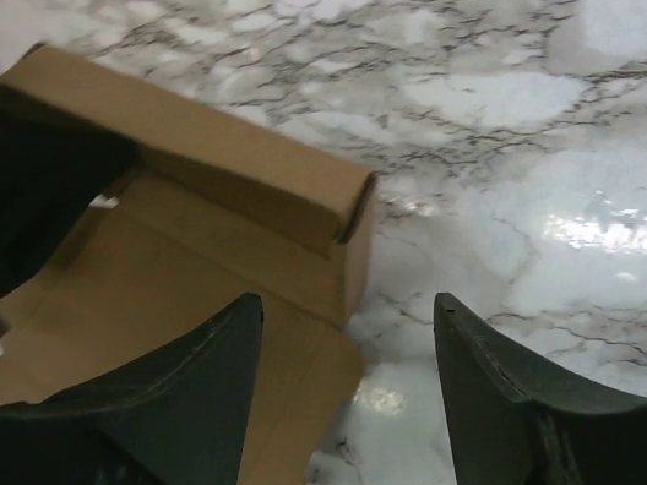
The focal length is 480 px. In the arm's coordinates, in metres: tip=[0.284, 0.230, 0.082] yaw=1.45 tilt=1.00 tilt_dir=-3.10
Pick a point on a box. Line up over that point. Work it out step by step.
Box: at (233, 208)
Where the gripper would land: (390, 300)
Error right in the picture ≈ -0.073 m
Error up in the picture ≈ 0.044 m
Picture right, in the arm's axes = (cos(yaw), sin(yaw)) = (cos(1.45), sin(1.45)) = (0.121, 0.993)
Picture up, in the arm's axes = (-sin(yaw), cos(yaw)) = (-0.993, 0.121)
Move = error right · picture right + error up · picture up = -0.073 · (0.121, 0.993) + 0.044 · (-0.993, 0.121) = (-0.053, -0.067) m
Goal = tip + move = (0.284, 0.230) + (-0.053, -0.067) = (0.231, 0.163) m
Distance to move = √((-0.053)² + (-0.067)²) = 0.085 m
Lined up before the move (within 0.02 m)? 0.085 ≥ 0.02, so no
